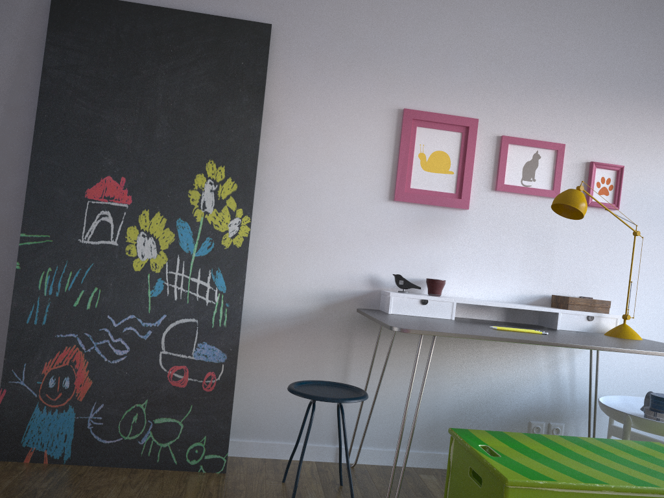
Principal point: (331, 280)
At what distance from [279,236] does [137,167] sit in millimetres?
694

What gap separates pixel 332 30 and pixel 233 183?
873 millimetres

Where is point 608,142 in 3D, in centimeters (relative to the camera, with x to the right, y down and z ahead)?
(139, -69, 289)

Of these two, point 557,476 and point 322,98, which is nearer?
point 557,476

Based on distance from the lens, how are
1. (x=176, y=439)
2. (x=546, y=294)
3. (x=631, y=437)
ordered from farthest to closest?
(x=546, y=294) > (x=631, y=437) > (x=176, y=439)

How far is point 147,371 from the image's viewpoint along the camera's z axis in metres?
2.46

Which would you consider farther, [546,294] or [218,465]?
[546,294]

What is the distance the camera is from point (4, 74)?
2.52 metres

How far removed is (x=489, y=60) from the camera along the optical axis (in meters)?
2.79

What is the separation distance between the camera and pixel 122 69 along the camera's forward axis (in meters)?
2.52

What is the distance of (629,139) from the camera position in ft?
9.52

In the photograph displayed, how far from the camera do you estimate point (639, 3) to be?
2.88m

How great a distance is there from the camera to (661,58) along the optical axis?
9.54 feet

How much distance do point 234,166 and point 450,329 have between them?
1.20 meters

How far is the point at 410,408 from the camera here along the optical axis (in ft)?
9.22

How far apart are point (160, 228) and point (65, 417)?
886 mm

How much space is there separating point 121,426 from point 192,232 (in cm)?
88

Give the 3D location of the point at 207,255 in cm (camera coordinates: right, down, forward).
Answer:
(-55, -11, 252)

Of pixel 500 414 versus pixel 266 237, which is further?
pixel 500 414

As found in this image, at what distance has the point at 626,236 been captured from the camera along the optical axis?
9.58ft

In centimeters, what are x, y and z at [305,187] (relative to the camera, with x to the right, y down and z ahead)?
(-12, -44, 271)

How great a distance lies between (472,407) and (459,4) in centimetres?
196

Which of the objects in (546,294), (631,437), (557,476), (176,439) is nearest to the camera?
(557,476)
